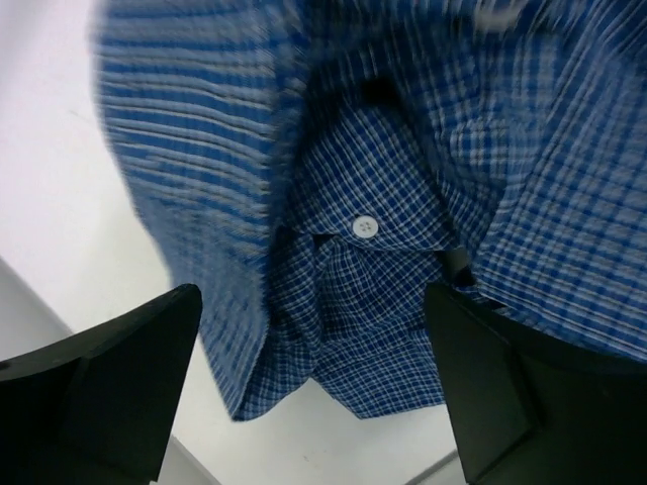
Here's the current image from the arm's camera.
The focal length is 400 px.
When the spot at (x=99, y=463) and the spot at (x=114, y=282) are compared by camera distance, the farther is the spot at (x=114, y=282).
Going straight from the spot at (x=114, y=282) to the spot at (x=302, y=452) covers 215mm.
The spot at (x=404, y=42) lies at roughly 161mm from the camera.
The camera is separated from the spot at (x=562, y=320) by 167mm.
The distance from the camera to the spot at (x=609, y=180) is 154mm.
From the viewpoint, the spot at (x=302, y=452) is farther than the spot at (x=33, y=431) by approximately 247mm.
